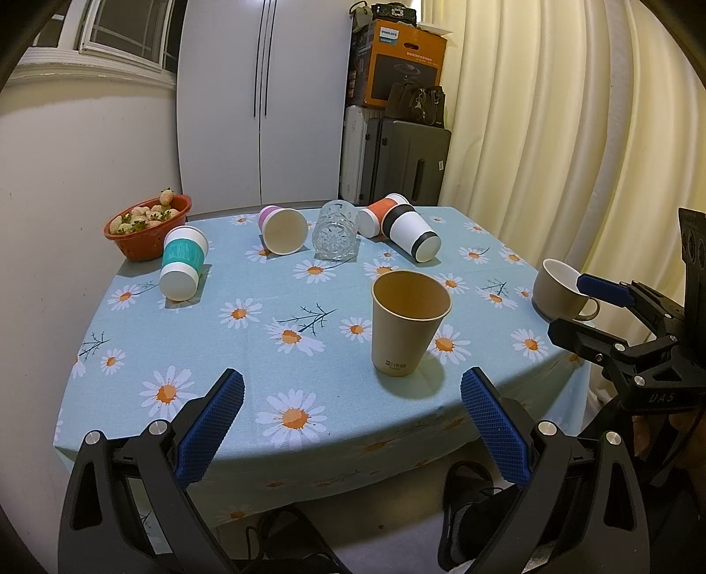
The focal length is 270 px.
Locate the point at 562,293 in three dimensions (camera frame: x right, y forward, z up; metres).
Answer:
(0.300, 0.310, 0.003)

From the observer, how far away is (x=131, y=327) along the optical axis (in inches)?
10.44

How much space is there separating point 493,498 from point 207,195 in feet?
6.046

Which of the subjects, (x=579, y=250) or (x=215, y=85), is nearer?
(x=579, y=250)

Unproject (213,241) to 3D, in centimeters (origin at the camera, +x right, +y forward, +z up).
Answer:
(-26.0, 44.9, 10.0)

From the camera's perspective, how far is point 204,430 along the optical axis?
0.233 ft

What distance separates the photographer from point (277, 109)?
124.7 cm

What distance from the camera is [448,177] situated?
1251mm

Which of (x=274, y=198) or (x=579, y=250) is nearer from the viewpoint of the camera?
(x=579, y=250)

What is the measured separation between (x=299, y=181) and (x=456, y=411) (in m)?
1.630

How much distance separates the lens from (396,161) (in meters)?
1.184

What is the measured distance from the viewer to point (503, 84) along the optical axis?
0.775 m

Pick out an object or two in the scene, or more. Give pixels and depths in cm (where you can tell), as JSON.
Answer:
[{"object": "pink-based cup", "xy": [283, 229], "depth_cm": 40.4}, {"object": "cut glass", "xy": [335, 229]}, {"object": "daisy tablecloth", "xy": [265, 344], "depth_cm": 28.0}, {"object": "teal-banded cup", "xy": [182, 265], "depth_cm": 29.4}, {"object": "black-banded white cup", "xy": [413, 233], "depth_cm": 42.3}, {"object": "orange cup", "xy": [377, 216], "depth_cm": 46.6}]

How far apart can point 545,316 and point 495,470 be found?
1.465 ft

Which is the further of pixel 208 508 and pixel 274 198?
pixel 274 198

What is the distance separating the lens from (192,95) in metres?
1.003

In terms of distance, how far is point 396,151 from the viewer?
1.151m

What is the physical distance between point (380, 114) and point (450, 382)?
1430 mm
